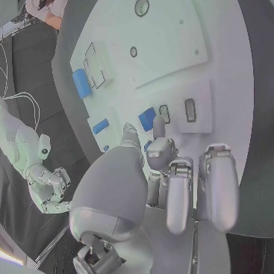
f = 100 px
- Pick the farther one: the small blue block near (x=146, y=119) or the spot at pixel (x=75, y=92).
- the spot at pixel (x=75, y=92)
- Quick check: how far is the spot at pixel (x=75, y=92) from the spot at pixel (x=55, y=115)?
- 85.5 centimetres
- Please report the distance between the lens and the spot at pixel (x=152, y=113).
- 14.5 centimetres
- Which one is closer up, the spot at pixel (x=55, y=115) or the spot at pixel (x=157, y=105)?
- the spot at pixel (x=157, y=105)
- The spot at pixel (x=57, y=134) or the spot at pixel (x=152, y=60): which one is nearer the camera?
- the spot at pixel (x=152, y=60)
